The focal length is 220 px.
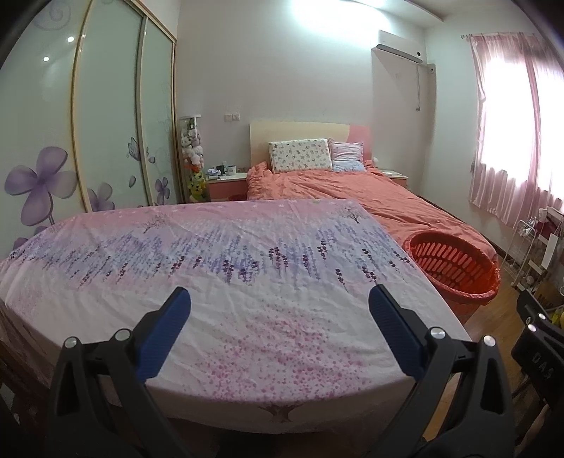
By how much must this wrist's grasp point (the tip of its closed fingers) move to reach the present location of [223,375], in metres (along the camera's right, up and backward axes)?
(-0.067, -0.135, -0.076)

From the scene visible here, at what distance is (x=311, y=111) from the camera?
89.28 inches

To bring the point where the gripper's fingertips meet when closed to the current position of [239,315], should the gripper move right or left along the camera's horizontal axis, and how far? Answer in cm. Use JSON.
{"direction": "left", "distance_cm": 5.9}

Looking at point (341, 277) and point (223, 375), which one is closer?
point (223, 375)

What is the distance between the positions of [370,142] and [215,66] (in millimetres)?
2102

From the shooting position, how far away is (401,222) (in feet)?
3.795

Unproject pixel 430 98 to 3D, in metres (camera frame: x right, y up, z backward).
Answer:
(2.261, 1.999, -2.230)

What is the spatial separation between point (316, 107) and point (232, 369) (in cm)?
264.4

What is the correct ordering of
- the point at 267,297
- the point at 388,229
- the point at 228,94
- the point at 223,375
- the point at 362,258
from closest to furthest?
the point at 223,375 → the point at 267,297 → the point at 362,258 → the point at 388,229 → the point at 228,94

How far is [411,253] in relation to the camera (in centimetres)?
45.6

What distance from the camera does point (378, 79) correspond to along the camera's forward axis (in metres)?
2.136

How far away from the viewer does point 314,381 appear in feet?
0.662

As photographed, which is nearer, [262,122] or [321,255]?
[321,255]

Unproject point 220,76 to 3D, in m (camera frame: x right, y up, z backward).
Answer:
(-0.684, 1.745, -1.934)

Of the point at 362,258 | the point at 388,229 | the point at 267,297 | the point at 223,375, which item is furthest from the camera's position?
the point at 388,229

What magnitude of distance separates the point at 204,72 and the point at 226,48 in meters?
0.393

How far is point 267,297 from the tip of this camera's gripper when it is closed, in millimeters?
209

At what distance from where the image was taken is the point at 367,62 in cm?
202.0

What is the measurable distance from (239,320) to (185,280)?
0.121 meters

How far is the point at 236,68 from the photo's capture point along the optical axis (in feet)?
6.291

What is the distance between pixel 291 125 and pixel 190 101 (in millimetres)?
1204

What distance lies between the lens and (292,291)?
33.6cm

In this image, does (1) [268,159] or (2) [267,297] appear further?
(1) [268,159]

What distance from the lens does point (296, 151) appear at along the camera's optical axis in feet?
7.236

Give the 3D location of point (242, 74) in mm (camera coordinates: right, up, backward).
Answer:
(-432, 1758, -1966)

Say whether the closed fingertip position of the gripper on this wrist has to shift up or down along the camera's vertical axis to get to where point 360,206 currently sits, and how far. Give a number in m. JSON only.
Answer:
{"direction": "up", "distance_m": 0.108}

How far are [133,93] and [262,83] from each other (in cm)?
143.8
